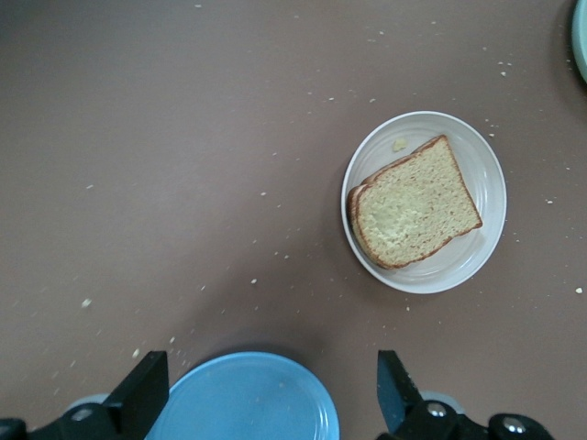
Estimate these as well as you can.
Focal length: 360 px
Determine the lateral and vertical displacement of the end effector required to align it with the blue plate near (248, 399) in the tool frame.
left 1.6 in / down 5.5 in
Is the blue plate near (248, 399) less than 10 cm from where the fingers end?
no
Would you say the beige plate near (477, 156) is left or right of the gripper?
right
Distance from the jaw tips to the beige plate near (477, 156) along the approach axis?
about 9.7 in
